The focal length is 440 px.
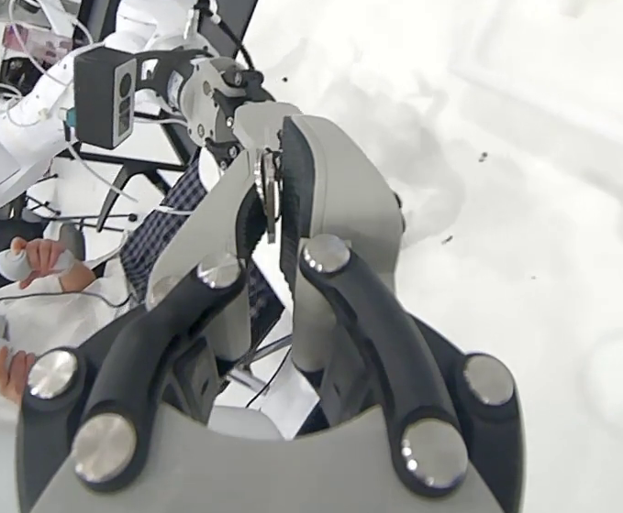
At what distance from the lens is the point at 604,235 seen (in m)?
0.323

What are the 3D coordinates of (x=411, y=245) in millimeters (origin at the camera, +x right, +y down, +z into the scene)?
(96, -12, 448)

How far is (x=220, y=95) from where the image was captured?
0.318 metres

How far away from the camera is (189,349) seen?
0.080 metres

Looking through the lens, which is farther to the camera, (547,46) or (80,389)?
(547,46)

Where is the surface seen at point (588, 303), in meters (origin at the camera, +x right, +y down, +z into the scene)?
(0.200, 0.034, 0.337)

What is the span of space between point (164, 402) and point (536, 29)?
1.205 feet

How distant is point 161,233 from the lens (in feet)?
3.170

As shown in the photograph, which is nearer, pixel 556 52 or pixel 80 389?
pixel 80 389

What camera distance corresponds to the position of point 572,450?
35.2 centimetres

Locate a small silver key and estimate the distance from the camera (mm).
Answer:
[266, 182], 113 mm

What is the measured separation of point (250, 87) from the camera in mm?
318

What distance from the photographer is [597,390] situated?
1.105 ft

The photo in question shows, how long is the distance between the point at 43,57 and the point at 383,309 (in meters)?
1.259

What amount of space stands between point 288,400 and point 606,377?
72.4cm

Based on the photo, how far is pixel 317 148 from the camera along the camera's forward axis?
106mm

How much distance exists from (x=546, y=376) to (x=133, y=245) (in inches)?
35.26

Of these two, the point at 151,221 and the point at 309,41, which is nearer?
the point at 309,41
